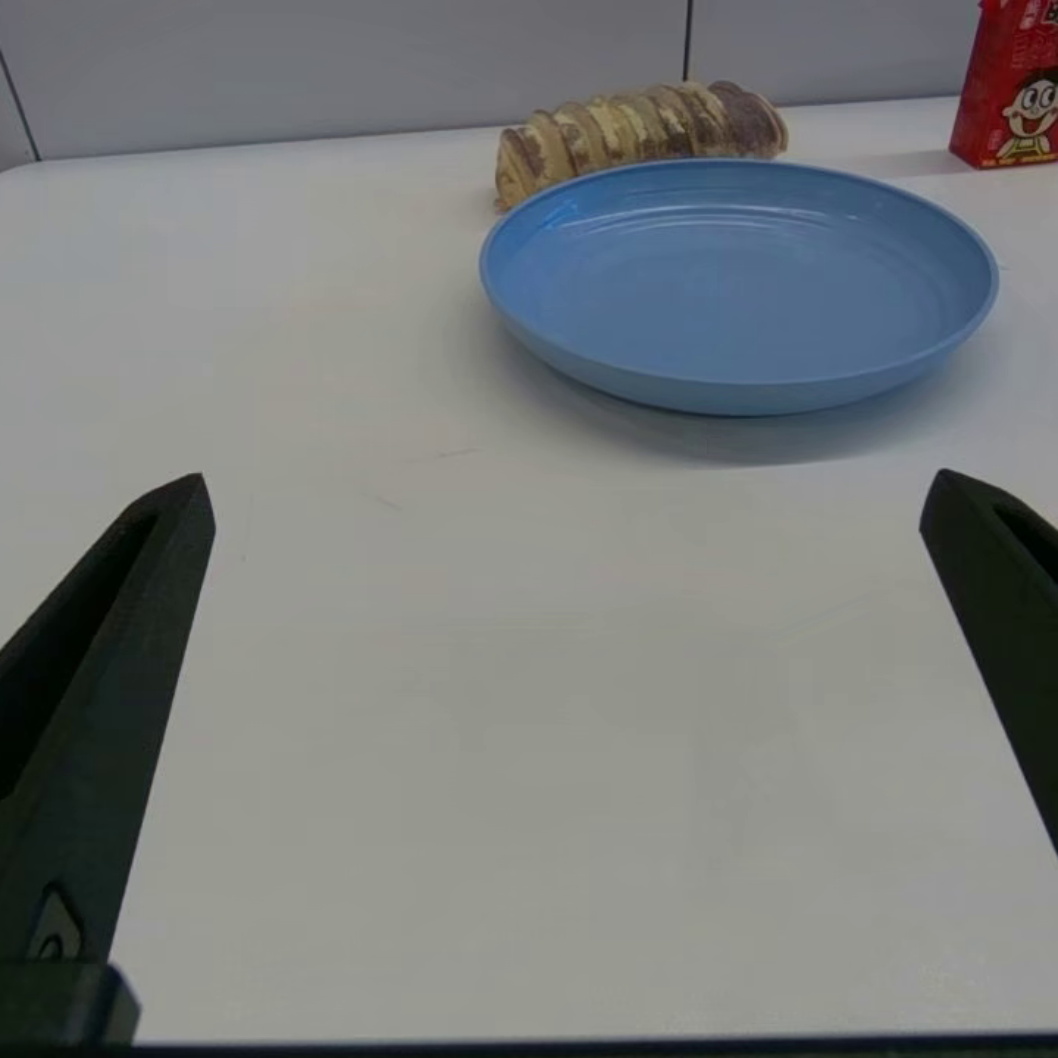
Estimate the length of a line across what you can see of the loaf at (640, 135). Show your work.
Real size ≈ 14.8 cm
Opposite edges: (497, 164), (775, 108)
Size in the image = √((775 − 497)² + (164 − 108)²) = 284 px
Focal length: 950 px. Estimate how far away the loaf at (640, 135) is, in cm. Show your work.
Distance = focal length × real size ÷ size in the image = 950 × 14.8 ÷ 284 = 49.5 cm
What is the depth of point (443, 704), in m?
0.246
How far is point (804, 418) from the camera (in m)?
0.334
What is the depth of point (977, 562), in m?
0.107
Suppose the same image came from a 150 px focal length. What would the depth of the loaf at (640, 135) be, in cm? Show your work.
Distance = focal length × real size ÷ size in the image = 150 × 14.8 ÷ 284 = 7.8 cm
